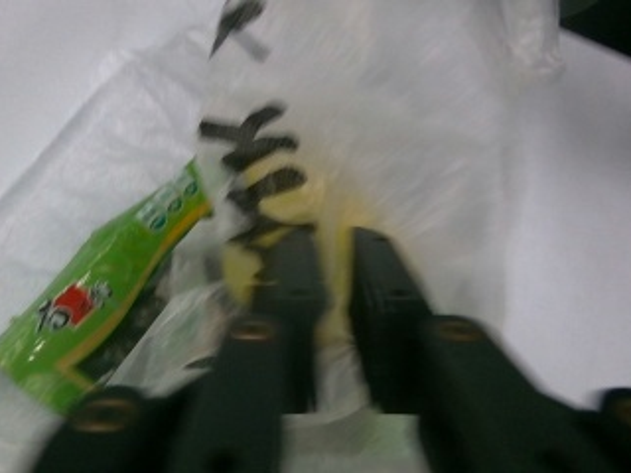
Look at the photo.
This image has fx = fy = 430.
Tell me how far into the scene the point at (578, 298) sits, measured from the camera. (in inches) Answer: 8.8 in.
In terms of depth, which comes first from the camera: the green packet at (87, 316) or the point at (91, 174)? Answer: The green packet at (87, 316).
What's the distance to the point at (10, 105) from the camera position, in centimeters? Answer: 19.1 cm.
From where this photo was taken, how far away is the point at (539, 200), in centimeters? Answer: 24.9 cm.
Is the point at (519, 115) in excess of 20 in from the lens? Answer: No.
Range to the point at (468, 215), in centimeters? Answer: 22.2 cm.
